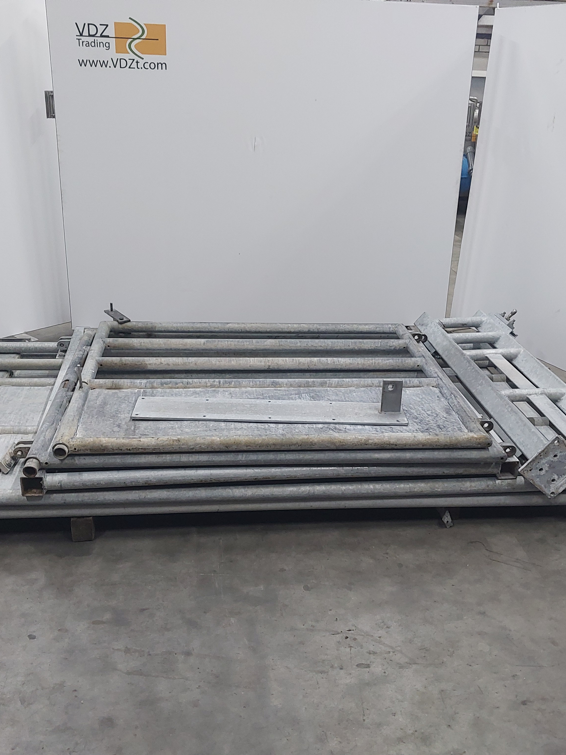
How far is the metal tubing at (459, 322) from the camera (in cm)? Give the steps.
Endpoints: (439, 323), (485, 320)
Real size ≈ 25.9 cm
Size in the image = √((485 - 439)² + (323 - 320)²) = 46 px
Focal length ≈ 790 px
Depth = focal length · real size / size in the image = 790 · 25.9 / 46 = 444.8 cm
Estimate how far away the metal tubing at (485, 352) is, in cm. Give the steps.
Endpoints: (463, 352), (522, 351)
Real size ≈ 30.7 cm
Size in the image = √((522 - 463)² + (352 - 351)²) = 59 px
Depth = focal length · real size / size in the image = 790 · 30.7 / 59 = 411.1 cm
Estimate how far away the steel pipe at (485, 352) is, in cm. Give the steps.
Endpoints: (463, 352), (522, 350)
Real size ≈ 31.2 cm
Size in the image = √((522 - 463)² + (352 - 350)²) = 59 px
Depth = focal length · real size / size in the image = 790 · 31.2 / 59 = 417.8 cm
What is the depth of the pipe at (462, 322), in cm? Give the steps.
Endpoints: (439, 322), (484, 320)
Real size ≈ 26.0 cm
Size in the image = √((484 - 439)² + (322 - 320)²) = 45 px
Depth = focal length · real size / size in the image = 790 · 26.0 / 45 = 456.4 cm
